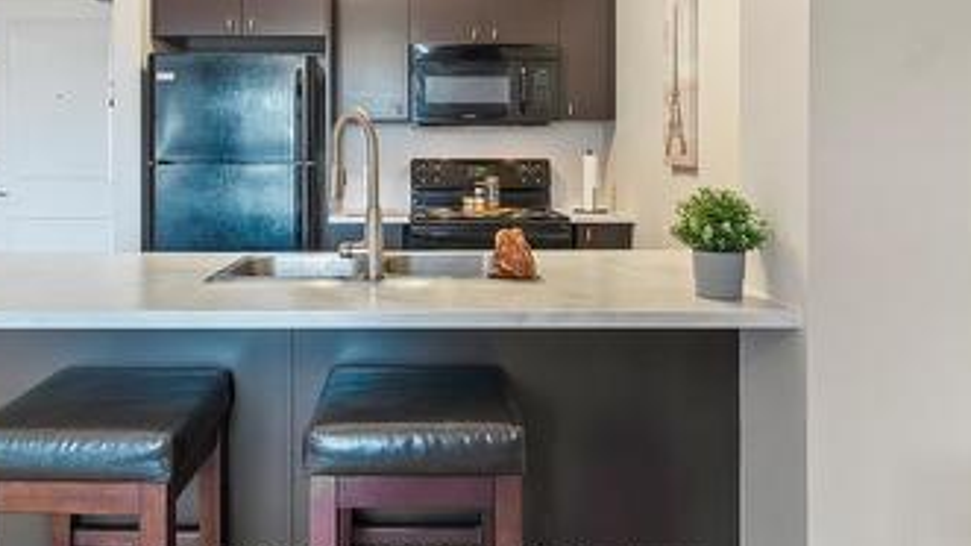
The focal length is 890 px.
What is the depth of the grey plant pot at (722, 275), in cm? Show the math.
Opposite edges: (692, 275), (745, 275)
Physical size ≈ 9.9 cm
Size in the image = 745 - 692 = 53 px
Depth = focal length * physical size / size in the image = 890 * 9.9 / 53 = 166.2 cm
